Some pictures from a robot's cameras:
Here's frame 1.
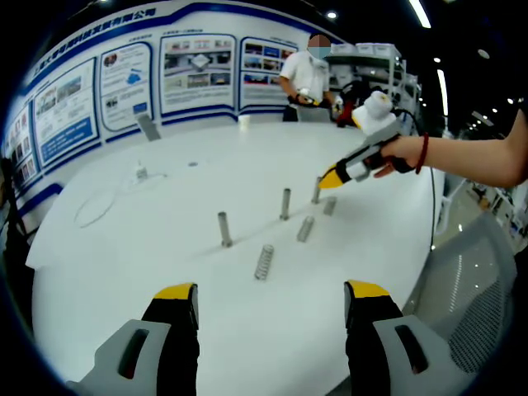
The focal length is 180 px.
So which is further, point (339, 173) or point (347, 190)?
point (347, 190)
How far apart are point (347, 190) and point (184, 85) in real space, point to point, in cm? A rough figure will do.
213
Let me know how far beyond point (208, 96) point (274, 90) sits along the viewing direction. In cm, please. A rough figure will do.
42
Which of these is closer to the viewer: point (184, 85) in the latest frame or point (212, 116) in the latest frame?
point (184, 85) in the latest frame
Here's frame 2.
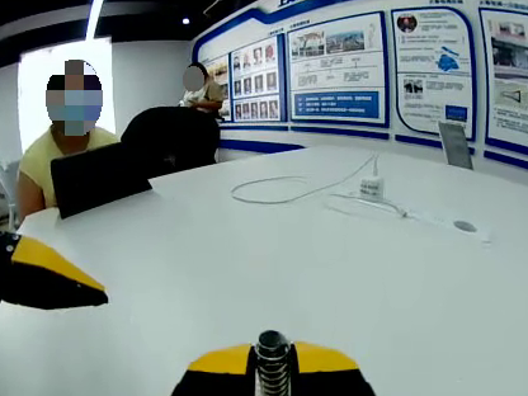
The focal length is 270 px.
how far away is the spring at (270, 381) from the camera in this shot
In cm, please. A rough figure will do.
10
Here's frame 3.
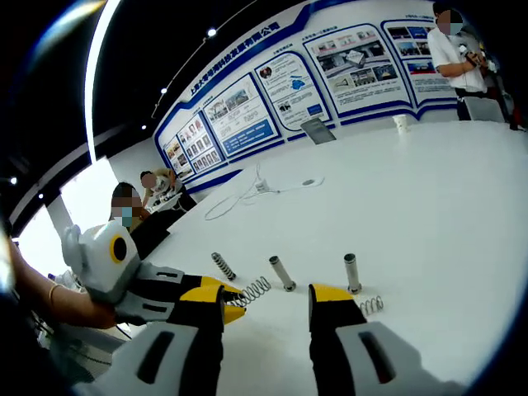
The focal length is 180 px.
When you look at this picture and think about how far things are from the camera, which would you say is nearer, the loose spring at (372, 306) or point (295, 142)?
loose spring at (372, 306)
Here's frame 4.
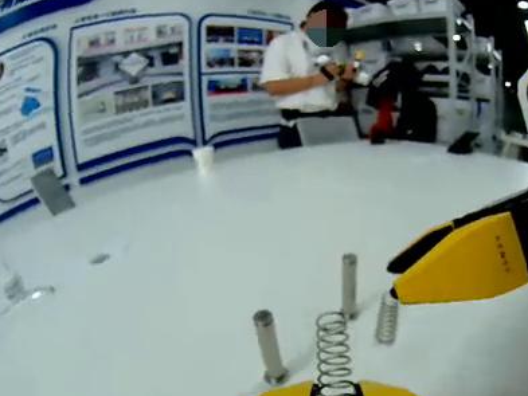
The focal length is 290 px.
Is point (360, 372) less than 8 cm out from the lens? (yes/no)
No
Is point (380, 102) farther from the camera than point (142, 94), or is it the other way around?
point (380, 102)
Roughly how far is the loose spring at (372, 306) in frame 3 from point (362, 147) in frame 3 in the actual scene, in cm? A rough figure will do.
66
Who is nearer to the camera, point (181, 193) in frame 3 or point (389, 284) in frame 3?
point (389, 284) in frame 3
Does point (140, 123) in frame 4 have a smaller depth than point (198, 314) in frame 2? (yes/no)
No
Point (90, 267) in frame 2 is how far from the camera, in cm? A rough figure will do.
26
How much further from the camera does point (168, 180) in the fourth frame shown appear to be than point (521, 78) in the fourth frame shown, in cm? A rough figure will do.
82
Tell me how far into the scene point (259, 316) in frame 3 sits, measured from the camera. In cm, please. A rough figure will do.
19
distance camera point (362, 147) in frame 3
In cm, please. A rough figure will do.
62
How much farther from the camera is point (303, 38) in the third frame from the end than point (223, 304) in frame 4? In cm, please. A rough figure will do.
220
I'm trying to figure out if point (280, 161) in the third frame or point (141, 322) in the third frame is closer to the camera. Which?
point (141, 322) in the third frame
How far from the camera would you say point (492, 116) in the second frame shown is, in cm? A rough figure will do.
129
